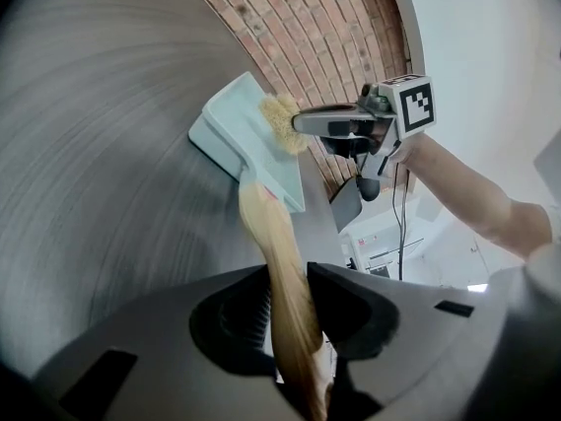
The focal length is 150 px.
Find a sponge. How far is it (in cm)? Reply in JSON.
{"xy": [278, 109], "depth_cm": 18.4}
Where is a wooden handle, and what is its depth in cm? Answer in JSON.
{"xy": [287, 271], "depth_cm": 8.8}
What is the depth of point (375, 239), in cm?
155.9
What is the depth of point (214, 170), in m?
0.127
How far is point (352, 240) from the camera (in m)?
1.383
